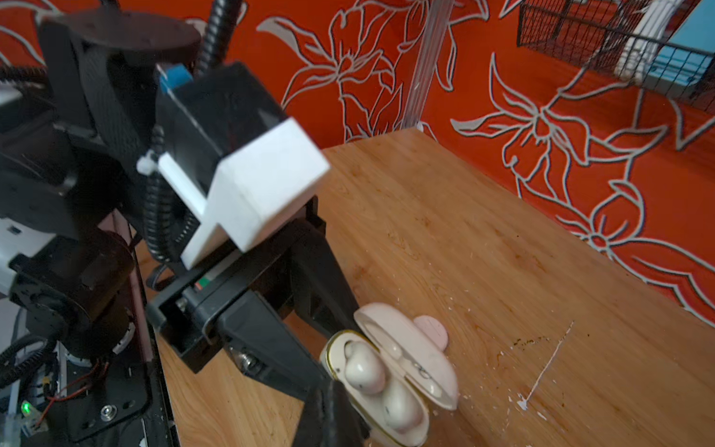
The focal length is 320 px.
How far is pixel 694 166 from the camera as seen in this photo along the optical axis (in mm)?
537

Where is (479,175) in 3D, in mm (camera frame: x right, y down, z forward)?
(280, -105, 777)

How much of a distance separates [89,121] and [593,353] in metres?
0.600

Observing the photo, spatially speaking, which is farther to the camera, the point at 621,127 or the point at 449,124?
the point at 449,124

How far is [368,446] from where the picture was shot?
33.3cm

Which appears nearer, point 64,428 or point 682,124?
point 64,428

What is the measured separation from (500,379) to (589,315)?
207 millimetres

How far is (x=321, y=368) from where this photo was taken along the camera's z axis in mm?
143

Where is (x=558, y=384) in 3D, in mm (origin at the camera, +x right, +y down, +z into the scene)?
(249, 187, 429)

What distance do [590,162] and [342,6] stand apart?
0.553 metres

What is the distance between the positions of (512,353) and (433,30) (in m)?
0.699

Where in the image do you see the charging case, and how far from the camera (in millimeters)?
(419, 374), 141 millimeters

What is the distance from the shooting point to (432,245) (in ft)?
1.880

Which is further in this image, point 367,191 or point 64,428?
point 367,191

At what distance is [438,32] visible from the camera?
0.802 m

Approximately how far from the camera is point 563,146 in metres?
0.668

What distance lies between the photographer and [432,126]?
0.910m

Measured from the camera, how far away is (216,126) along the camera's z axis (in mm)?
93
